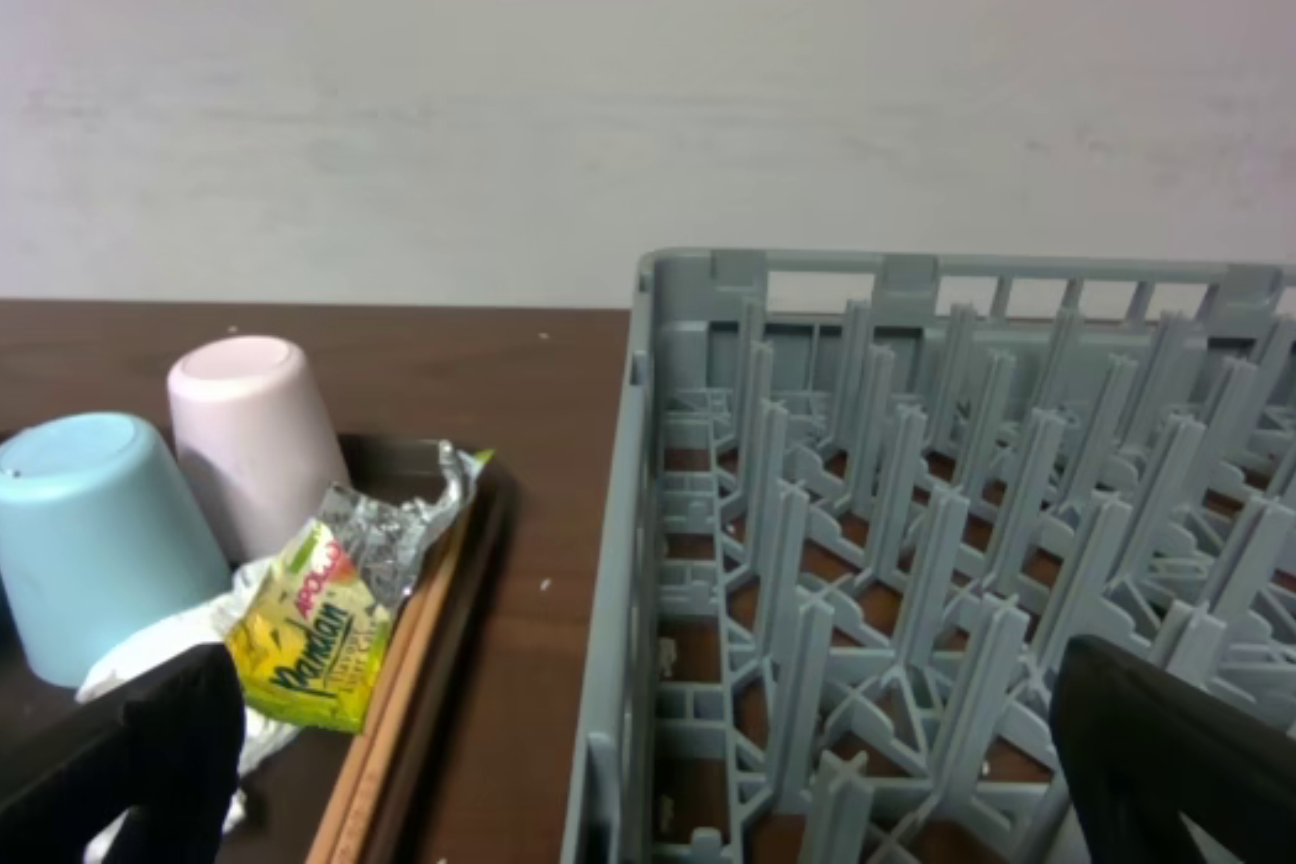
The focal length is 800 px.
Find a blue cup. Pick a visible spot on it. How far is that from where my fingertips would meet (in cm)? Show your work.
Where the fingertips would meet: at (645, 710), depth ≈ 9.5 cm
Blue cup: at (107, 554), depth ≈ 28.1 cm
Ahead = object depth − fingertip depth = 28.1 − 9.5 = 18.6 cm
Right of the fingertips ≈ -19.1 cm
Down from the fingertips ≈ 1.4 cm
Straight-line distance = √(ahead² + right² + down²) = √(18.6² + (-19.1)² + 1.4²) = 26.7 cm
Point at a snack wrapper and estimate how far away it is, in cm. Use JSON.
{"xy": [312, 633], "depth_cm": 29.9}
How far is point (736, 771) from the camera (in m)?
0.25
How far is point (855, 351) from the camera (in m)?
0.42
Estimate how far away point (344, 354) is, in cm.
54.4
